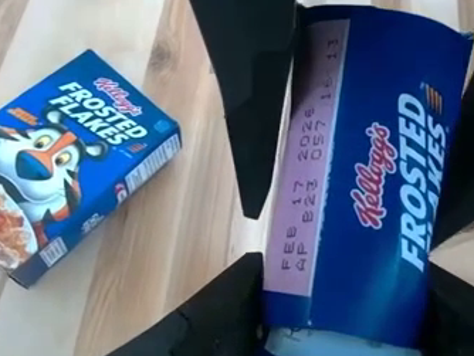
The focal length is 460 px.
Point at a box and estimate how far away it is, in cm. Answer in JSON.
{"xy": [29, 179], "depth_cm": 23.5}
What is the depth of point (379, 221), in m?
0.08
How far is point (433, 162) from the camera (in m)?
0.09
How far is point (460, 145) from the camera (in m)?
0.12
